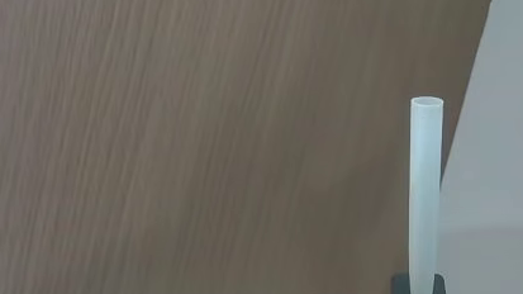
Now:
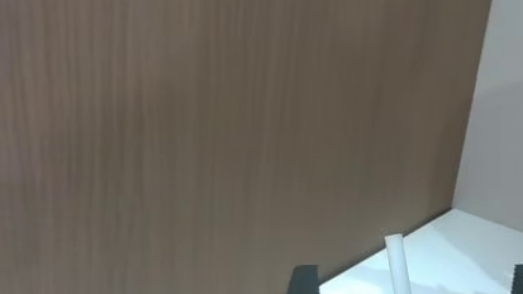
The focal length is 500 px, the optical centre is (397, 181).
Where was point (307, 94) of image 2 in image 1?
[273, 238]
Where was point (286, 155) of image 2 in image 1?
[247, 292]
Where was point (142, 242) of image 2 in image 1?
out of view
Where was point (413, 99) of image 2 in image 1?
[370, 240]
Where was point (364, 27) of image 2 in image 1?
[331, 181]
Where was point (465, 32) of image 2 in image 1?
hidden
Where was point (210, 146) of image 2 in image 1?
[180, 285]
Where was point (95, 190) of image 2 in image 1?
out of view
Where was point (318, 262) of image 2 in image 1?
out of view
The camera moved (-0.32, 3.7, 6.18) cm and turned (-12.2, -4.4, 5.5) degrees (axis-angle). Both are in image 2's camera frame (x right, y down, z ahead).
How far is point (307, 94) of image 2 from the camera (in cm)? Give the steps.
In image 1: (273, 238)
Lens distortion: small
With the camera's turn undone = (273, 238) rotated by (12.2, 4.4, -5.5) degrees = (314, 141)
Parallax in y = 141 - 94 = 47 px
Pixels from centre = 141 - 181 = -40 px
Depth = (focal length * move down - pixels from centre * move ahead) / parallax = (500 * 3.7 - (-40) * 6.18) / 47 = (1850 - (-247.2)) / 47 = 2097.2 / 47 = 44.6 cm
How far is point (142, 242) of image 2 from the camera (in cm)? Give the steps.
In image 1: out of view, so can't triangulate
Estimated depth ≈ 33.9 cm
